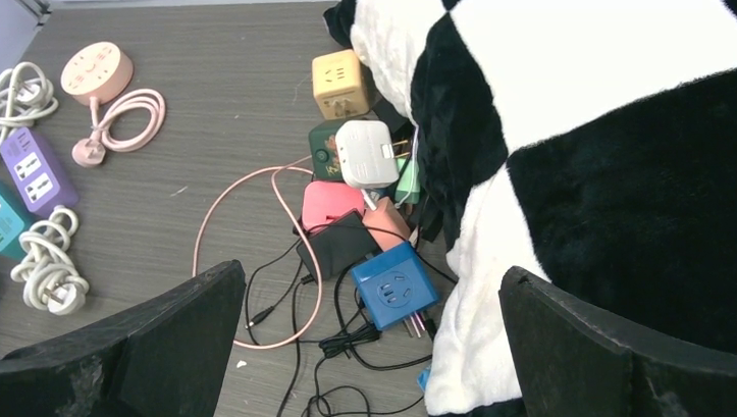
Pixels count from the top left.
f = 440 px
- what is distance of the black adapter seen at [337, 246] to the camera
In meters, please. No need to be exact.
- 0.43 m.
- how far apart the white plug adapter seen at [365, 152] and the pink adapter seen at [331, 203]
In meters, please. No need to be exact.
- 0.08 m.
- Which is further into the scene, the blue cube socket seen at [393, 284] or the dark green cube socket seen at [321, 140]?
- The dark green cube socket.
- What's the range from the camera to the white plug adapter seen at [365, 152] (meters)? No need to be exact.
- 0.42 m.
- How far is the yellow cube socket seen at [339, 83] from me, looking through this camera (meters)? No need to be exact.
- 0.50 m.
